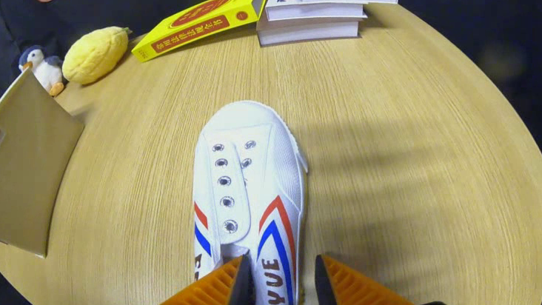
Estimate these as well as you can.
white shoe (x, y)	249,182
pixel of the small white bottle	Can't see any small white bottle
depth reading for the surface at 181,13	43.7cm
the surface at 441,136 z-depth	19.4cm
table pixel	427,182
